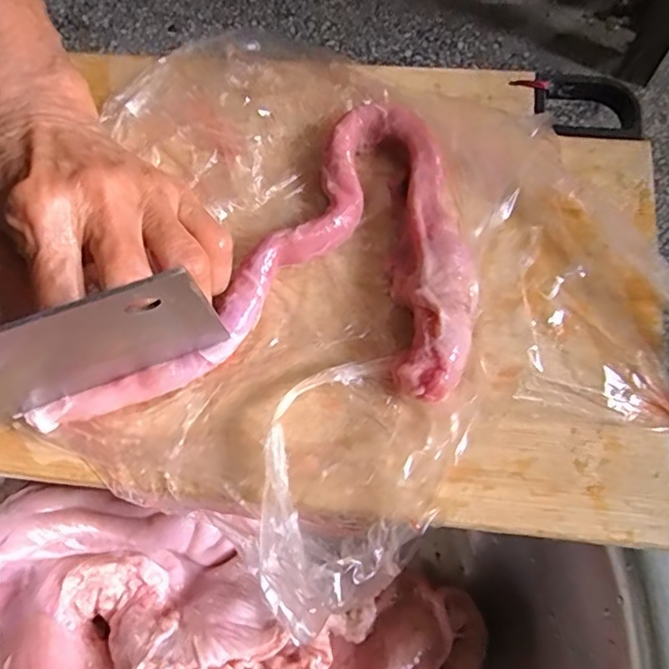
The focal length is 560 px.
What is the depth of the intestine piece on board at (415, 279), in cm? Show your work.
Edges: (49, 431), (397, 105)
Real size ≈ 21.6 cm
Apparent size = √((397 − 49)² + (431 − 105)²) = 477 px
Distance = focal length × real size / apparent size = 560 × 21.6 / 477 = 25.4 cm
